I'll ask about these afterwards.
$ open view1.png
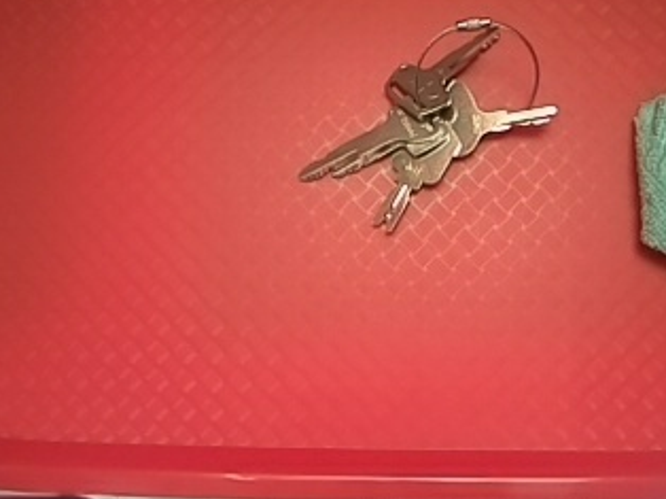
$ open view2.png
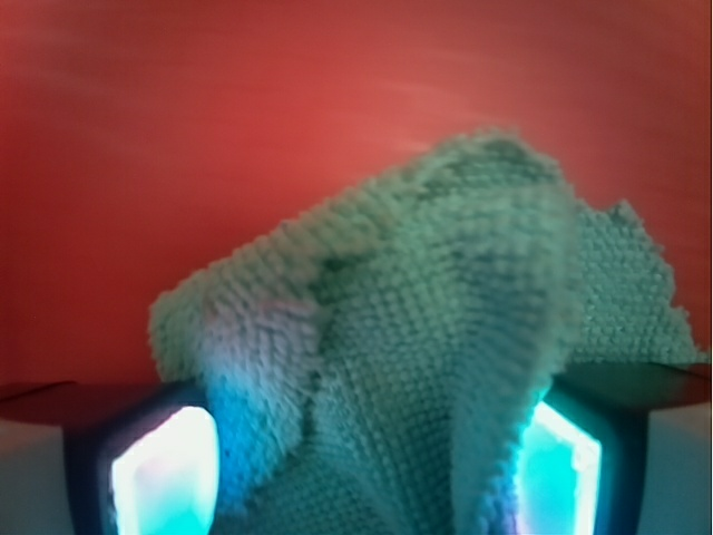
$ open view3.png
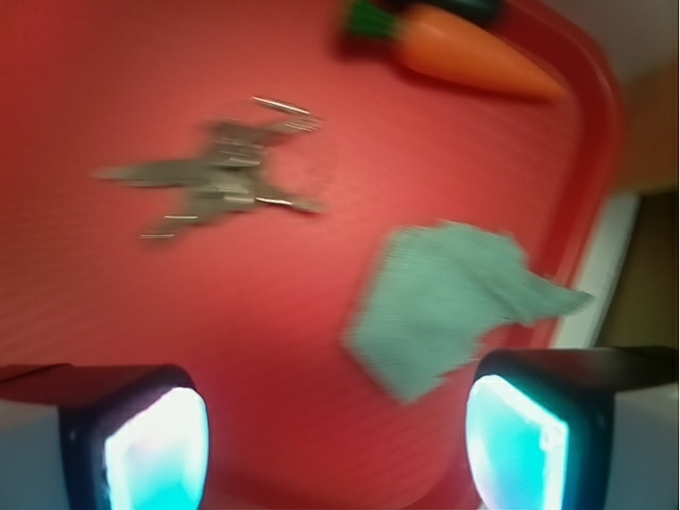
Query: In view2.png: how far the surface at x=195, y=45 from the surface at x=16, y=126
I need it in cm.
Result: 4.3
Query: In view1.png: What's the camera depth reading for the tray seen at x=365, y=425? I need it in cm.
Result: 28.9
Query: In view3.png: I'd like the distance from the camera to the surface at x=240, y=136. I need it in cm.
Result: 18.0
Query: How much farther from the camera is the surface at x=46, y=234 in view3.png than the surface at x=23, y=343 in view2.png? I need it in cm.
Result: 9.3
